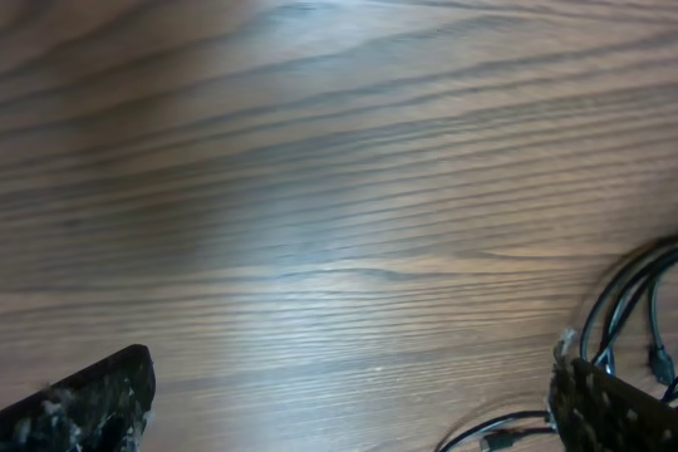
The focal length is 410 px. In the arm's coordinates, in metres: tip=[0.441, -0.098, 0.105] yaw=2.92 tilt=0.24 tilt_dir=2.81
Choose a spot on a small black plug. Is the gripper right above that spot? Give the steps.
Small black plug: at (662, 365)
Spot straight below the gripper: (301, 191)
Error right in the picture ≈ 0.285 m
Error up in the picture ≈ -0.179 m
Picture right, in the arm's axes = (cos(yaw), sin(yaw)) = (cos(2.92), sin(2.92)) = (-0.976, 0.220)
Picture up, in the arm's axes = (-sin(yaw), cos(yaw)) = (-0.220, -0.976)
Move = error right * picture right + error up * picture up = 0.285 * (-0.976, 0.220) + (-0.179) * (-0.220, -0.976) = (-0.239, 0.237) m
New position = tip + move = (0.441, -0.098) + (-0.239, 0.237) = (0.202, 0.139) m
Length of the move = sqrt((-0.239)^2 + 0.237^2) = 0.337 m
Lined up (within 0.02 m)? 0.337 >= 0.02, so no
